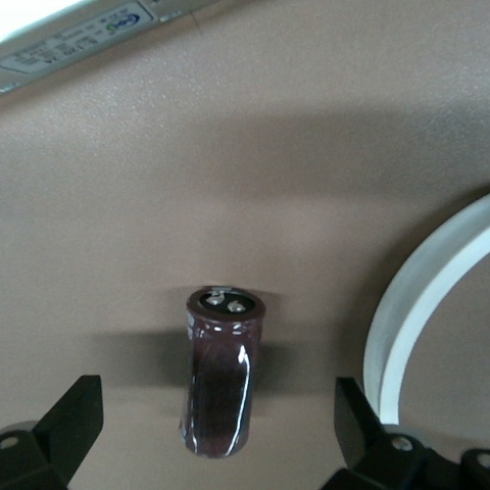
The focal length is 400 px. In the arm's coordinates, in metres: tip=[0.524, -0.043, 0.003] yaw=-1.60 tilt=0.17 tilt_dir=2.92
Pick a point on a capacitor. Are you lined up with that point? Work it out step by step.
Capacitor: pixel (223, 372)
Spot straight below the gripper: (218, 399)
Gap right in the image ≈ 0.003 m
Gap up in the image ≈ 0.021 m
Image right, in the arm's axes = (cos(yaw), sin(yaw)) = (cos(-1.60), sin(-1.60)) = (-0.029, -1.000)
Image up, in the arm's axes = (-sin(yaw), cos(yaw)) = (1.000, -0.029)
Move = gap right × image right + gap up × image up = 0.003 × (-0.029, -1.000) + 0.021 × (1.000, -0.029) = (0.021, -0.004) m
Target = tip + move = (0.524, -0.043) + (0.021, -0.004) = (0.545, -0.047) m
Distance to move = √(0.021² + (-0.004)²) = 0.021 m
Lined up (within 0.02 m)? 0.021 ≥ 0.02, so no
